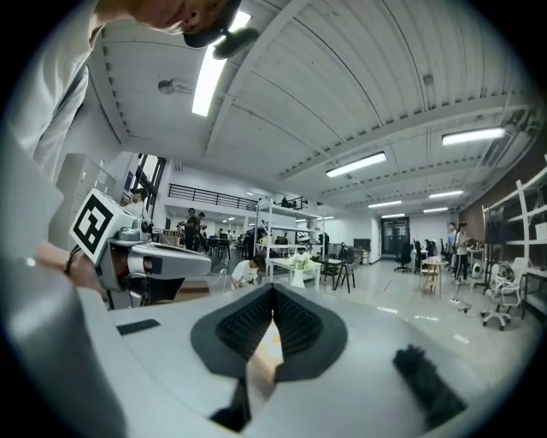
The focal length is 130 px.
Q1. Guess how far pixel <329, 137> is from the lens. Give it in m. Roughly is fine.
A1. 2.0 m

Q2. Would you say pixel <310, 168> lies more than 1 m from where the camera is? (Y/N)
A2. Y

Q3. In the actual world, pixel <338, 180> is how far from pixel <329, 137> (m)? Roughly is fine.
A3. 1.7 m

